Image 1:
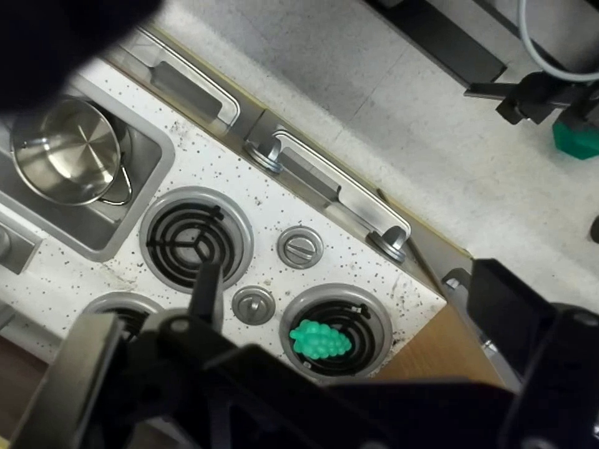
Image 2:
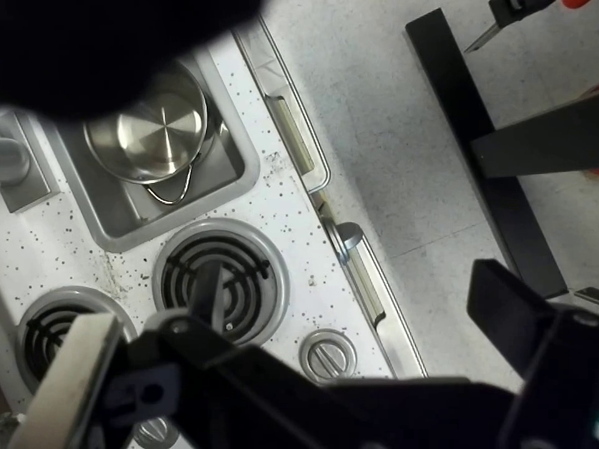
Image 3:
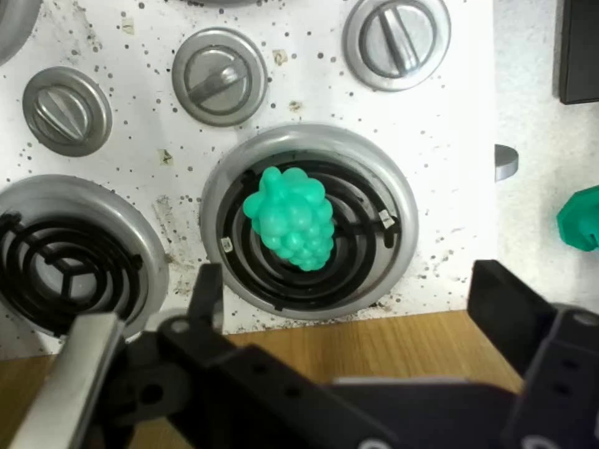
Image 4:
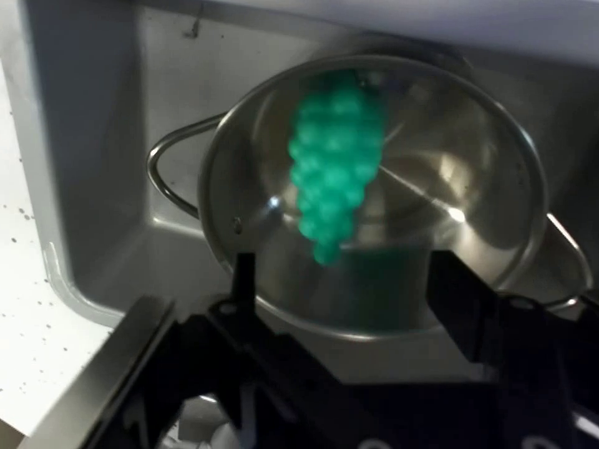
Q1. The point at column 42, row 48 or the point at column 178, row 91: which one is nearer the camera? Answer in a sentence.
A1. Depth-wise, of the point at column 42, row 48 and the point at column 178, row 91, the nearer is the point at column 42, row 48.

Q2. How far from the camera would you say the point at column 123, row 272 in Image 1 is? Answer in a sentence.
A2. The range from the camera to the point at column 123, row 272 in Image 1 is 55.6 cm.

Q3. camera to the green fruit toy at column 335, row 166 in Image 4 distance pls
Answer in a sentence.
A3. The green fruit toy at column 335, row 166 in Image 4 is at a depth of 18.3 cm.

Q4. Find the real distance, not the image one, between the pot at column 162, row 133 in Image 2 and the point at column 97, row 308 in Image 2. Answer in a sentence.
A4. The 3D distance between the pot at column 162, row 133 in Image 2 and the point at column 97, row 308 in Image 2 comes to 19.3 cm.

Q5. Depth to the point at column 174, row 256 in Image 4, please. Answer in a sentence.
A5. The camera is separated from the point at column 174, row 256 in Image 4 by 26.8 cm.

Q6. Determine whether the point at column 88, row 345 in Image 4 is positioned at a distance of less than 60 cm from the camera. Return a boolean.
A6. true

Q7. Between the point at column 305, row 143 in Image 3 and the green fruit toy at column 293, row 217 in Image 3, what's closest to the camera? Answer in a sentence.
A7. Of the two, the point at column 305, row 143 in Image 3 and the green fruit toy at column 293, row 217 in Image 3, the one nearest the camera is the green fruit toy at column 293, row 217 in Image 3.

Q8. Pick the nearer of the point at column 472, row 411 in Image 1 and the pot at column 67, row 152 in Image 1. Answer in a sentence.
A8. Weighing the point at column 472, row 411 in Image 1 against the pot at column 67, row 152 in Image 1 for camera distance, the nearer is the point at column 472, row 411 in Image 1.

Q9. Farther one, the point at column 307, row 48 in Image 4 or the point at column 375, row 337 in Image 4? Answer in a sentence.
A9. Looking at the point at column 307, row 48 in Image 4 and the point at column 375, row 337 in Image 4, the one further back is the point at column 375, row 337 in Image 4.

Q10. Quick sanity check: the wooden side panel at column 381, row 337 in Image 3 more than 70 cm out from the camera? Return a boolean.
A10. false

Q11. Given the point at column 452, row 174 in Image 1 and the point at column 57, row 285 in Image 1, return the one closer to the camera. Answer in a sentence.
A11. Of the two, the point at column 452, row 174 in Image 1 and the point at column 57, row 285 in Image 1, the one nearest the camera is the point at column 57, row 285 in Image 1.

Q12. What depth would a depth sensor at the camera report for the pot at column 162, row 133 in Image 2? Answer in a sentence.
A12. Along the camera's viewing axis, the pot at column 162, row 133 in Image 2 is 47.4 cm out.

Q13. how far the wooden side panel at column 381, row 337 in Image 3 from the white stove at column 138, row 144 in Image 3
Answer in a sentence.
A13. The estimated distance from the white stove at column 138, row 144 in Image 3 to the wooden side panel at column 381, row 337 in Image 3 is 19.9 cm.

